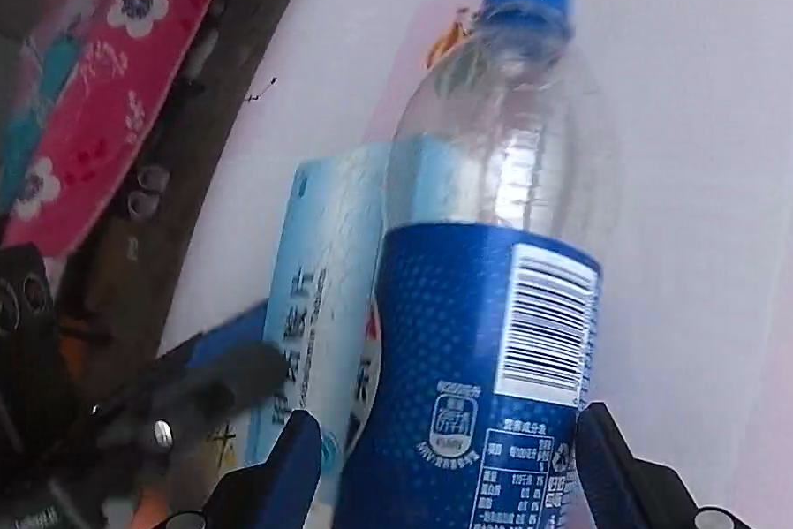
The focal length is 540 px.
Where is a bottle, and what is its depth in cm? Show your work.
Location: (484, 374)
Edge pixels: (382, 358), (584, 396)
Size in pixels = sqrt((584 - 382)**2 + (396 - 358)**2) = 206 px
Physical size ~ 4.6 cm
Depth = focal length * physical size / size in pixels = 540 * 4.6 / 206 = 12.1 cm
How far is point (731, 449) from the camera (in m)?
0.130
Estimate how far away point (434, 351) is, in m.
0.113
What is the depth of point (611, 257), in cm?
17.0
